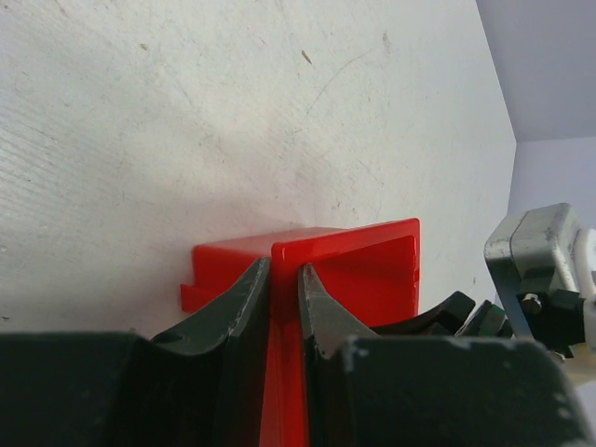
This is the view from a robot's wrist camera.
Need depth of the spot at pixel x=201, y=305 from the camera. A rough figure will do. Tell me briefly.
Answer: 18 cm or so.
What's the distance from my viewpoint to the spot at pixel x=97, y=195? A rough figure will do. Answer in a sentence.
Answer: The spot at pixel x=97, y=195 sits about 16 cm away.
How far is the spot at pixel x=405, y=88 away from the spot at pixel x=97, y=195? A rough figure will do. Tell me briefly.
Answer: About 33 cm, straight-line.
How far away from the viewer does the spot at pixel x=405, y=88 sit? A rough figure will do. Tell me briefly.
Answer: Estimated at 38 cm.
camera to the spot at pixel x=449, y=239 distance pls
A rough figure will do. Tell me briefly.
Answer: Around 52 cm.
How far off is the spot at pixel x=418, y=236 from the spot at pixel x=201, y=305? A rough figure will do. Answer in a sentence.
Answer: I'd say 14 cm.
Find the distance between the spot at pixel x=418, y=236 and the camera. A rough figure will do. Tell me briefly.
Answer: Maybe 23 cm.
